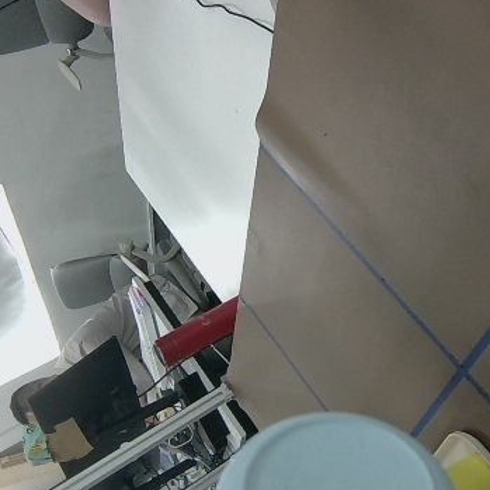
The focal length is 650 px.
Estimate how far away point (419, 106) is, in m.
0.607
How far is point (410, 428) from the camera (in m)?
0.874
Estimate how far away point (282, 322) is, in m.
1.085
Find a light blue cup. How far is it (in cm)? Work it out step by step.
Location: (323, 478)
Endpoints: (222, 477), (448, 477)
Apparent size = 448 - 222 = 226 px
Physical size ≈ 5.6 cm
Depth = focal length · physical size / apparent size = 650 · 5.6 / 226 = 16.1 cm
